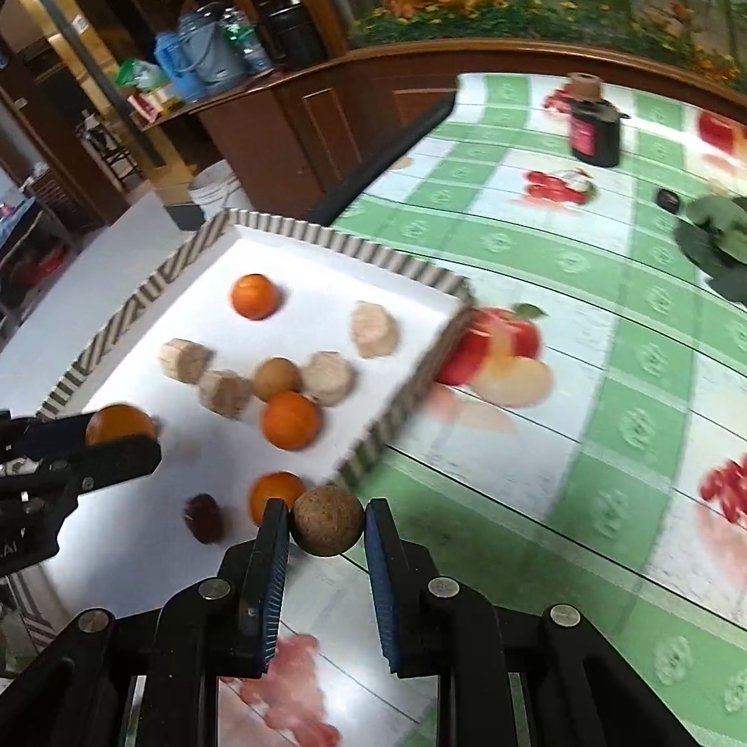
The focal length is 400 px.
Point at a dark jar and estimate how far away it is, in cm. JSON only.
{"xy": [595, 130], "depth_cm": 23.3}
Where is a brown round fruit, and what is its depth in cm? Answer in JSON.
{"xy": [327, 519], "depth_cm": 11.2}
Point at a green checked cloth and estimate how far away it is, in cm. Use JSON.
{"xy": [608, 403], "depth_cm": 17.4}
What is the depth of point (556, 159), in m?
0.286
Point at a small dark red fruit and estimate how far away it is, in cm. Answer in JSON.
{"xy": [204, 516], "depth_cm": 20.4}
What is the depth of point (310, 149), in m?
1.194
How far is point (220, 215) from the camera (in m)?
0.306
